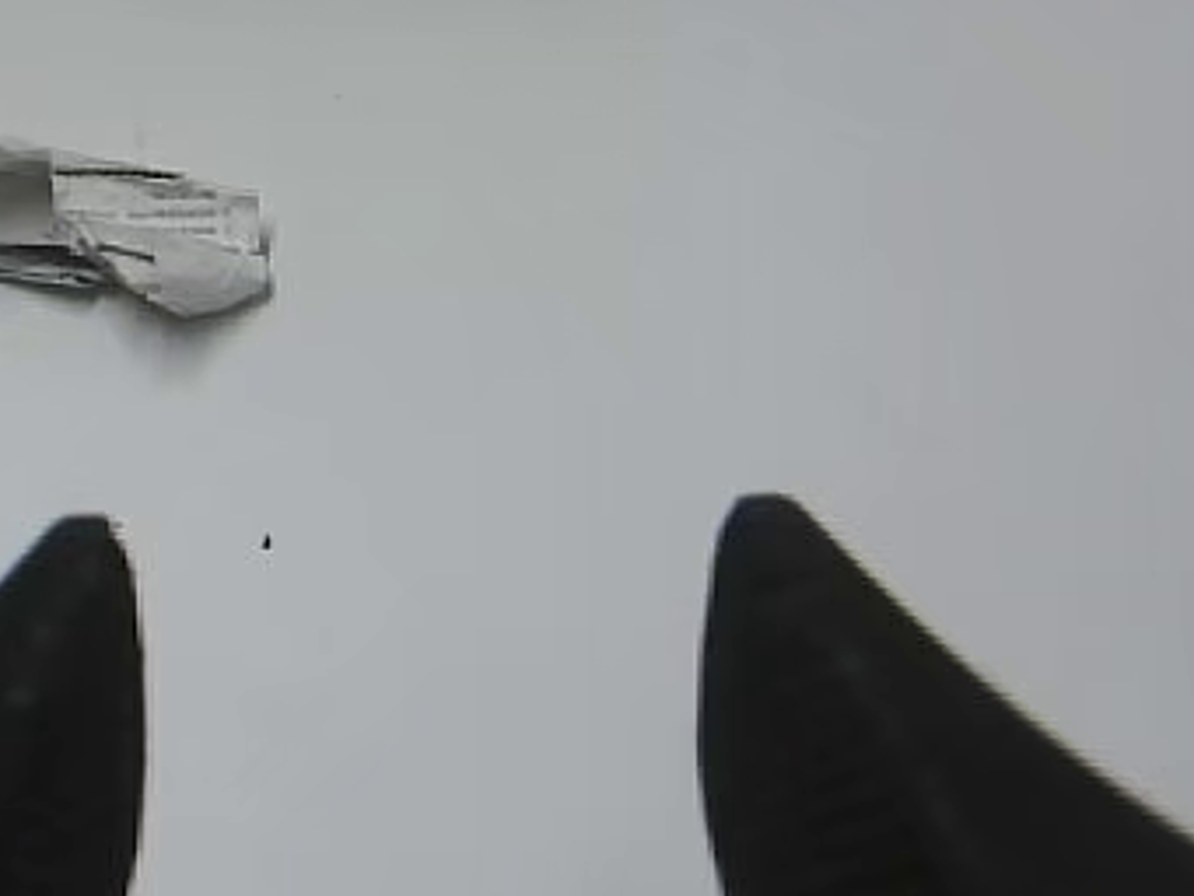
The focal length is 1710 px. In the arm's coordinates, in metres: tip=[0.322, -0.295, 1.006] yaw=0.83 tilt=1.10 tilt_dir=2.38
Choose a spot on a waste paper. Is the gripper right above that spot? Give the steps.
Waste paper: pixel (89, 225)
Going straight down, the gripper lands: below the picture
Offset right in the picture ≈ -0.067 m
Offset up in the picture ≈ 0.210 m
Picture right, in the arm's axes = (cos(yaw), sin(yaw)) = (cos(0.83), sin(0.83)) = (0.675, 0.738)
Picture up, in the arm's axes = (-sin(yaw), cos(yaw)) = (-0.738, 0.675)
Move = offset right × picture right + offset up × picture up = -0.067 × (0.675, 0.738) + 0.210 × (-0.738, 0.675) = (-0.200, 0.092) m
Goal = tip + move = (0.322, -0.295) + (-0.200, 0.092) = (0.122, -0.203) m
Distance to move = √((-0.200)² + 0.092²) = 0.220 m
Lined up (within 0.02 m)? 0.220 ≥ 0.02, so no
